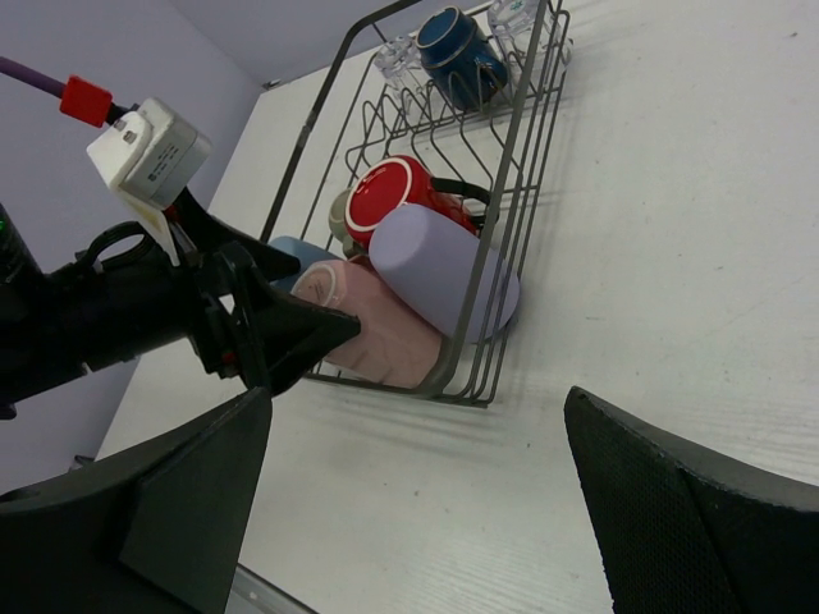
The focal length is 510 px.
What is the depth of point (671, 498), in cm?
9.0
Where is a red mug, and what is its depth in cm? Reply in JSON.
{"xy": [399, 179], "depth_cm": 39.7}
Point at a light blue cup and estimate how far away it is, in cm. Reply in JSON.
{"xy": [309, 252], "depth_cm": 41.7}
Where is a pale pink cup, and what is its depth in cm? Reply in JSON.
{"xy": [393, 352], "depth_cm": 37.9}
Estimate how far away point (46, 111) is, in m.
0.706
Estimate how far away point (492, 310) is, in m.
0.374
